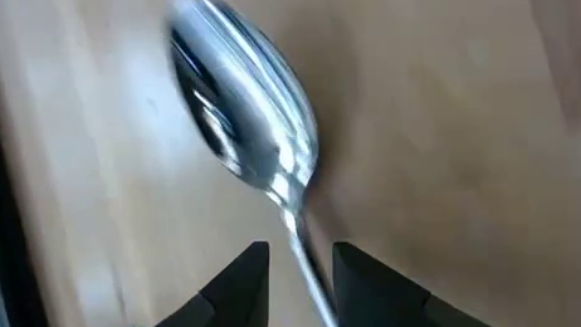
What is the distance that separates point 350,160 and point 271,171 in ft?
0.073

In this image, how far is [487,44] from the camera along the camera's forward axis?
0.093m

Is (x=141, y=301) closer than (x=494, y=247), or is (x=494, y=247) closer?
(x=494, y=247)

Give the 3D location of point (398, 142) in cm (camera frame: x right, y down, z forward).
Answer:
(2.7, -0.5, 10.7)

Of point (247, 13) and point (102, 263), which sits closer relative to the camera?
point (247, 13)

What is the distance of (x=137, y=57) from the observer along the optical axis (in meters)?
0.161

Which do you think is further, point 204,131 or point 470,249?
point 204,131

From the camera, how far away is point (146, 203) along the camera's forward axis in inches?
6.66

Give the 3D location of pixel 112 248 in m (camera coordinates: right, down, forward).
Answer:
(-0.085, 0.040, 0.188)

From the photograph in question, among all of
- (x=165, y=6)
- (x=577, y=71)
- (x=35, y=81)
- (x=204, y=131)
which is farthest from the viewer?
(x=35, y=81)

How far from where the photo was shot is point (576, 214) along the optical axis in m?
0.087

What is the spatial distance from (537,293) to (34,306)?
25.8 centimetres

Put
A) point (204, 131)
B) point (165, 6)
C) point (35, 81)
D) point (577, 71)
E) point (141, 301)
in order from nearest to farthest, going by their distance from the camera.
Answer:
1. point (577, 71)
2. point (204, 131)
3. point (165, 6)
4. point (141, 301)
5. point (35, 81)

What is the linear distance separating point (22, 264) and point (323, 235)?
209 millimetres

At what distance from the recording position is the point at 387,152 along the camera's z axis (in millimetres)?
109

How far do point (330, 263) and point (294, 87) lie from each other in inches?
2.08

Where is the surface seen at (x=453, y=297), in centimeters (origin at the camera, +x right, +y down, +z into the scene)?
(4.1, 3.4, 10.3)

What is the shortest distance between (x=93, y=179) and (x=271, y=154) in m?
0.117

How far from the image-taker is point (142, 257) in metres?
0.176

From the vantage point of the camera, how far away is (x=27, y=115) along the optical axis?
22.1 centimetres

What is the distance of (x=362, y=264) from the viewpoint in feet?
0.287

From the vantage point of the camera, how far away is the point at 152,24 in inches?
6.06

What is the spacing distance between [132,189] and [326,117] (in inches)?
3.92
